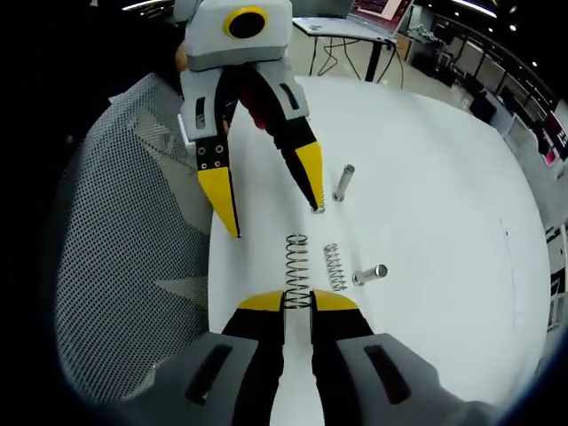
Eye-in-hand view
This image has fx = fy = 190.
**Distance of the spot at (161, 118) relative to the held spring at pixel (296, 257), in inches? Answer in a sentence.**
The distance of the held spring at pixel (296, 257) from the spot at (161, 118) is about 9.6 inches.

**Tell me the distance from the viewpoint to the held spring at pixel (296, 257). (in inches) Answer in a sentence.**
The depth of the held spring at pixel (296, 257) is 8.0 inches.

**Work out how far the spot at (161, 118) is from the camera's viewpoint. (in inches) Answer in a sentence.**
The depth at the spot at (161, 118) is 7.0 inches.

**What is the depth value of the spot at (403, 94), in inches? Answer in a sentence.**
The spot at (403, 94) sits 15.7 inches from the camera.

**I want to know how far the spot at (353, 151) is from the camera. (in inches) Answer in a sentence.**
Measured from the camera, the spot at (353, 151) is 11.0 inches away.

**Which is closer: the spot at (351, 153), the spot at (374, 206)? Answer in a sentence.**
Between the spot at (351, 153) and the spot at (374, 206), the lens is nearest to the spot at (374, 206).

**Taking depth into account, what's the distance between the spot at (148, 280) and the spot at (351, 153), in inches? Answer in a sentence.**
distance from the spot at (148, 280) to the spot at (351, 153) is roughly 12.6 inches

